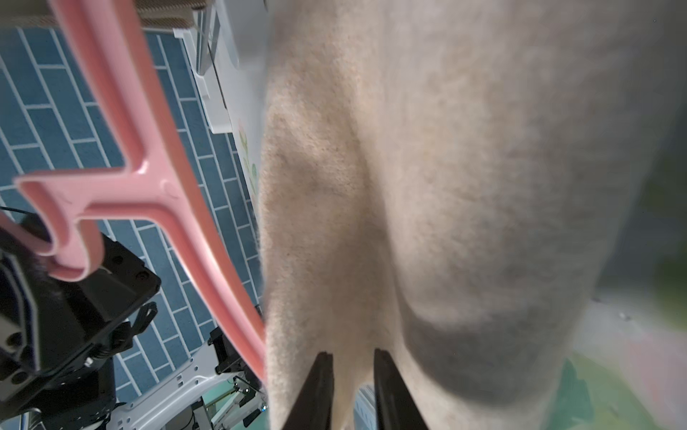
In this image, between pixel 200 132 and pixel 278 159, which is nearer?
pixel 278 159

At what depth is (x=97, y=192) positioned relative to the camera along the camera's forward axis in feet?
0.274

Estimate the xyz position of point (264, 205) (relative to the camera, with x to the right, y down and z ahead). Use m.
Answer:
(-0.039, -0.008, 0.115)

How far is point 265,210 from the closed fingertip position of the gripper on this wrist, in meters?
0.071

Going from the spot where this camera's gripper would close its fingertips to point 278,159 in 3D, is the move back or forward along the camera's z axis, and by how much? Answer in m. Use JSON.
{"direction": "forward", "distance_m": 0.019}

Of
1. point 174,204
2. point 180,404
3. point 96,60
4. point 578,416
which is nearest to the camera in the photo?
point 96,60

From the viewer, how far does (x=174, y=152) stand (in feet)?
0.245

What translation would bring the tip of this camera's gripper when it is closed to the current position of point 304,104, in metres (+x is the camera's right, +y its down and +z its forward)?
(-0.020, -0.100, 0.013)

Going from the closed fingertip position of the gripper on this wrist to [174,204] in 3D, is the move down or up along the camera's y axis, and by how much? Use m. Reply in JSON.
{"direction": "up", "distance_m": 0.056}

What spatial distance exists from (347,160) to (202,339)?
0.766 metres

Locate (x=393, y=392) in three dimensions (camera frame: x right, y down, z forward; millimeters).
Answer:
(13, 46, 70)

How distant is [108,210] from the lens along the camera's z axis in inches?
3.37

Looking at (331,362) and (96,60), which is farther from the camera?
(331,362)

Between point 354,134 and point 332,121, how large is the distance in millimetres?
12

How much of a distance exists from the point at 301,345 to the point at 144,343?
0.725 metres

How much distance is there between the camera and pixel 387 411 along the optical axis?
0.067 m

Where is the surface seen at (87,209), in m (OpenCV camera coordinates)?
(-0.094, -0.004, 0.088)

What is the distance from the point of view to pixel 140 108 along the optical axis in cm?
6.7

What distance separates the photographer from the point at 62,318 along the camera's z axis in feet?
0.444

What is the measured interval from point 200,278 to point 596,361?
159 millimetres

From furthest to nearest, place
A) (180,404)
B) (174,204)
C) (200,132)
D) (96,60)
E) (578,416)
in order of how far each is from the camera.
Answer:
(200,132), (180,404), (578,416), (174,204), (96,60)

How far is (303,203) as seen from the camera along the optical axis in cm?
11.6

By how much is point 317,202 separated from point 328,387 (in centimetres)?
7.1

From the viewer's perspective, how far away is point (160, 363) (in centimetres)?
62.8

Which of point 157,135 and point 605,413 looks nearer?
point 157,135

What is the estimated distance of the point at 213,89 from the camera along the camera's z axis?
21.48 inches

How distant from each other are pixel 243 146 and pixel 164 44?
0.266m
